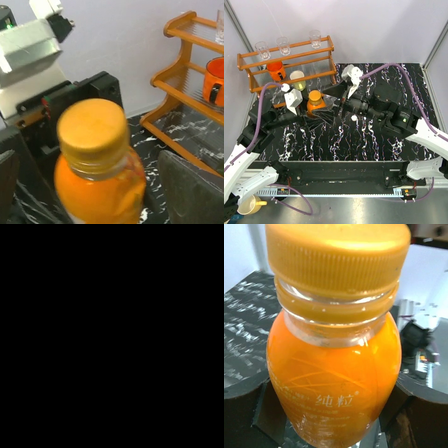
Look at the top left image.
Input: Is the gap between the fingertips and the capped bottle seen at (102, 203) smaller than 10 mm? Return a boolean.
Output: False
